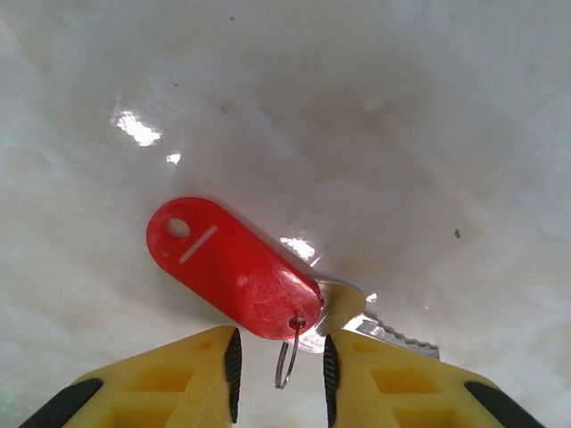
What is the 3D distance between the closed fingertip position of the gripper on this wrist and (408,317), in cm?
3.5

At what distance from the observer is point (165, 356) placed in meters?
0.074

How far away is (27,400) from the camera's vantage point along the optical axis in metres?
0.117

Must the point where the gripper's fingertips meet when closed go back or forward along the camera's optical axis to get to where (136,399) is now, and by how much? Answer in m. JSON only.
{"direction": "back", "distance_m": 0.034}

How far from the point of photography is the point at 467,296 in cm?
9.3

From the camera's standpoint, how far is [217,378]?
0.070 metres

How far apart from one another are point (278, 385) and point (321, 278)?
1.70 inches

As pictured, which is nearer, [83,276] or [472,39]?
[472,39]

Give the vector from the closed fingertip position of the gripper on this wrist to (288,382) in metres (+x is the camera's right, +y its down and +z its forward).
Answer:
(0.002, 0.018, 0.017)

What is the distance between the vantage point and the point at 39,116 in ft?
0.230

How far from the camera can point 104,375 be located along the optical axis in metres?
0.066

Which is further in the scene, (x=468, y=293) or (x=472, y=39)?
(x=468, y=293)

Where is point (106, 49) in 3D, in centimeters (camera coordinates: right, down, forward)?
(-3.2, -3.1, 6.4)

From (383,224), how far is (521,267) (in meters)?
0.039

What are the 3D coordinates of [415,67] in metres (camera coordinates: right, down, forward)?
(0.025, -0.028, 0.065)

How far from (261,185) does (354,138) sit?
0.022 meters

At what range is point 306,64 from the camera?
0.213ft

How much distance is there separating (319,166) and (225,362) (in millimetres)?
49

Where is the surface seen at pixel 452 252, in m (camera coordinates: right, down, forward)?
(0.043, 0.009, 0.086)

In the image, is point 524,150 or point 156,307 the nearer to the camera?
point 524,150

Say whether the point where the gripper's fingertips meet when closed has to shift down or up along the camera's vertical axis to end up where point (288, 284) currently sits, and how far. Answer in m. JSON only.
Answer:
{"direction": "up", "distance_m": 0.017}

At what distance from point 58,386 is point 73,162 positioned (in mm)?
82

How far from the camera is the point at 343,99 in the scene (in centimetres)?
6.8

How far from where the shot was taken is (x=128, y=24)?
0.203ft

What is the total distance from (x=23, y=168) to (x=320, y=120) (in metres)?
0.065
